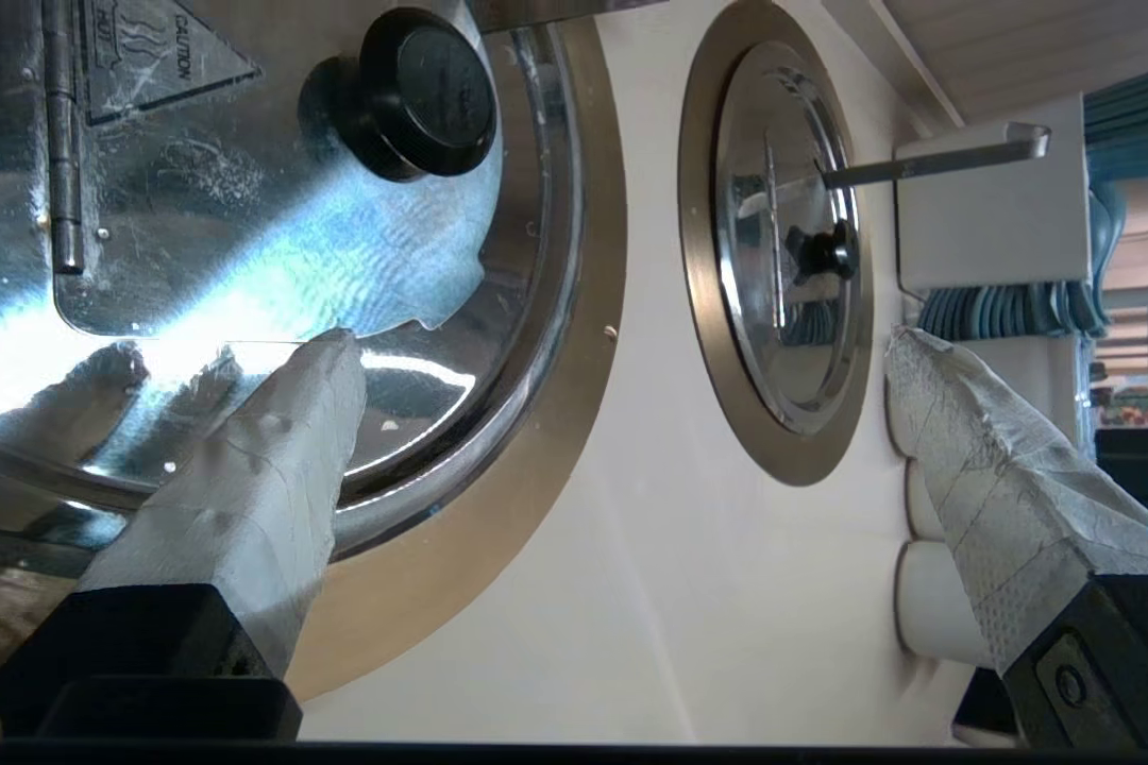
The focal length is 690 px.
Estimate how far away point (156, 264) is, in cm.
15.0
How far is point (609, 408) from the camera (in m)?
0.279
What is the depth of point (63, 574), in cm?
13.0
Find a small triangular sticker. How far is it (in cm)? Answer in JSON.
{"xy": [157, 57], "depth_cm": 15.2}
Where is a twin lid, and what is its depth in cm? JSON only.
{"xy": [775, 245], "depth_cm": 41.5}
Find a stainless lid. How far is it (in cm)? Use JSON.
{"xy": [260, 245], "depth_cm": 16.9}
